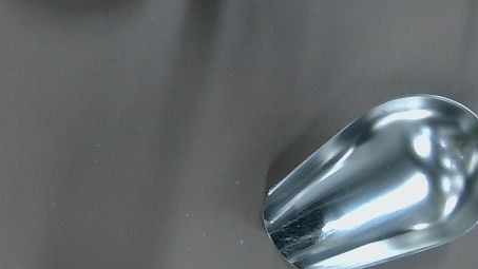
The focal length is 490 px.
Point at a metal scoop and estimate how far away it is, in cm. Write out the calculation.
Location: (405, 179)
Edges: (369, 112), (410, 253)
Size in the image = sqrt((410 - 369)**2 + (253 - 112)**2) = 147 px
Real size ~ 9.6 cm
Depth = focal length * real size / size in the image = 490 * 9.6 / 147 = 32.0 cm
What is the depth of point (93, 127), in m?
0.357
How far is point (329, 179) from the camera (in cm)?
32.7
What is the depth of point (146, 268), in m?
0.354
